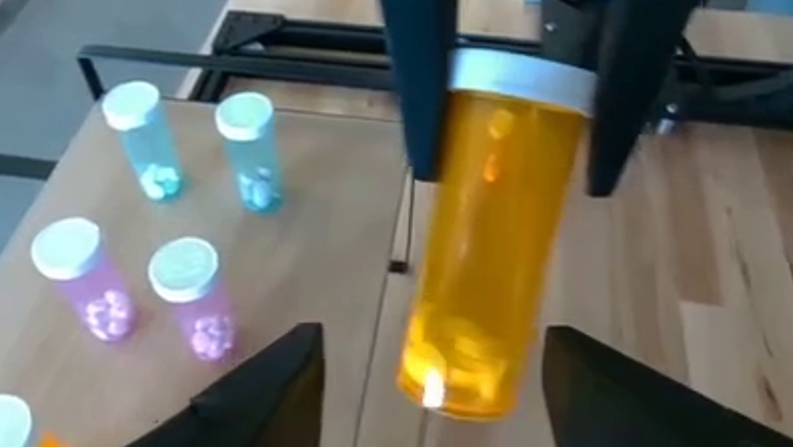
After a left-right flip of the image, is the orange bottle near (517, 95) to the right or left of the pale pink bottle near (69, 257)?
Left
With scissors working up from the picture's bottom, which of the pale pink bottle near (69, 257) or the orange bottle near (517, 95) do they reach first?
The pale pink bottle
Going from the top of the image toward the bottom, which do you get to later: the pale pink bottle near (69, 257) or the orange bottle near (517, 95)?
The pale pink bottle
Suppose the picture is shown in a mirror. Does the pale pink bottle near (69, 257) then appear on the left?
No
